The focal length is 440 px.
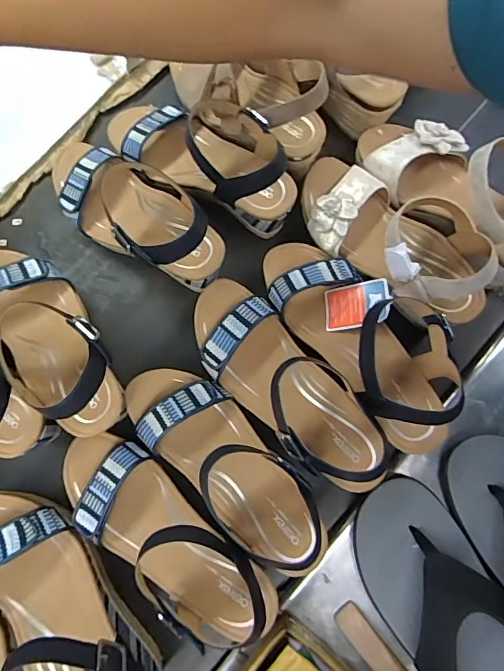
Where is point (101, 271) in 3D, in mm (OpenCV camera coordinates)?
(-179, -76, 523)

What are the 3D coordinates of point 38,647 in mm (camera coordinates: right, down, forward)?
(-151, 221, 305)

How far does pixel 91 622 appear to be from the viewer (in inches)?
14.48

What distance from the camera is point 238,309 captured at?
44.1cm

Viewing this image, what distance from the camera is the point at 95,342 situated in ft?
1.269

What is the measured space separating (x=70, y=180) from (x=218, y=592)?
0.441 meters

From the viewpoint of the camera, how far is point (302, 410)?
0.419 m

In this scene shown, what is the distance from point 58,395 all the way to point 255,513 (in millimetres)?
212

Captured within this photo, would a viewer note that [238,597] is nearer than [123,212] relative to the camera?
Yes

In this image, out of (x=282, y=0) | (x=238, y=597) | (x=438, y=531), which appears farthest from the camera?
(x=438, y=531)

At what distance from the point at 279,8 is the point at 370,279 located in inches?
10.81

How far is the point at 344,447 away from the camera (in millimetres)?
398

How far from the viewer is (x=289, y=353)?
45.4 centimetres

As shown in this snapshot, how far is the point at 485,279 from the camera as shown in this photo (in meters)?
0.372

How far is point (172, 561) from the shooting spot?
0.391 meters

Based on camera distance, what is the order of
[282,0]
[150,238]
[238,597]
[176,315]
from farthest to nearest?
[176,315] > [150,238] > [238,597] > [282,0]

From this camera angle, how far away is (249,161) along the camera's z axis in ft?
1.570

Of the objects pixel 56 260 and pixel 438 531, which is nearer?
pixel 438 531

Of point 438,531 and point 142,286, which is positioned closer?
point 438,531

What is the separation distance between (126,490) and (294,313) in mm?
255

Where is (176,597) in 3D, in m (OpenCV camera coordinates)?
(-0.065, 0.228, 0.376)

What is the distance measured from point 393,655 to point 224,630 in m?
0.165

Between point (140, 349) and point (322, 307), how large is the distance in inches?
8.26
